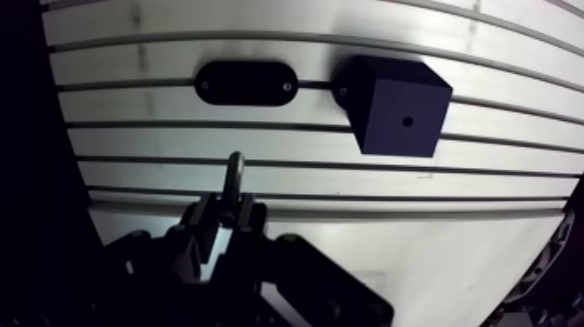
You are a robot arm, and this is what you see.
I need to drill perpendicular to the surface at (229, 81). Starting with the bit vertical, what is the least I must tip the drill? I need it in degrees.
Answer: 23
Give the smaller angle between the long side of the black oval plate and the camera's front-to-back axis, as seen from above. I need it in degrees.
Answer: 84
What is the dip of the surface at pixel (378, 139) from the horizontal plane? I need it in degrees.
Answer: 2
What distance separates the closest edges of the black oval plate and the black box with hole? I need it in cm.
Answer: 3.7
